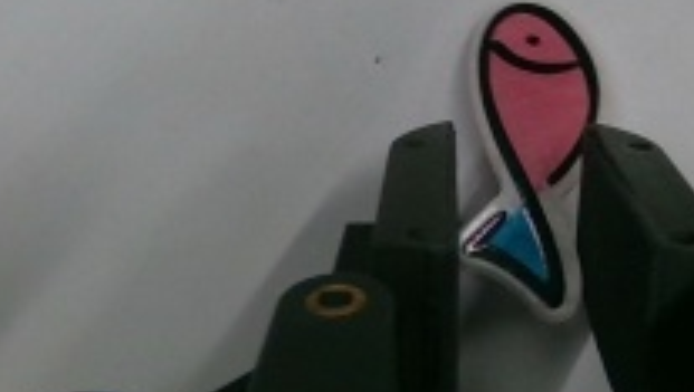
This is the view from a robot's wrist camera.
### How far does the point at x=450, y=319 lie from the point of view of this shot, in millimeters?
78 mm

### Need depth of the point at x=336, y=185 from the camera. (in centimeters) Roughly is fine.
12 cm

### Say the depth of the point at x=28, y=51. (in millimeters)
135 mm

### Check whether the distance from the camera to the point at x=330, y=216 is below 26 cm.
yes

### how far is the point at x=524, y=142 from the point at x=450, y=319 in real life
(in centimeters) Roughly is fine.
3 cm

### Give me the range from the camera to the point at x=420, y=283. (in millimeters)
76 mm

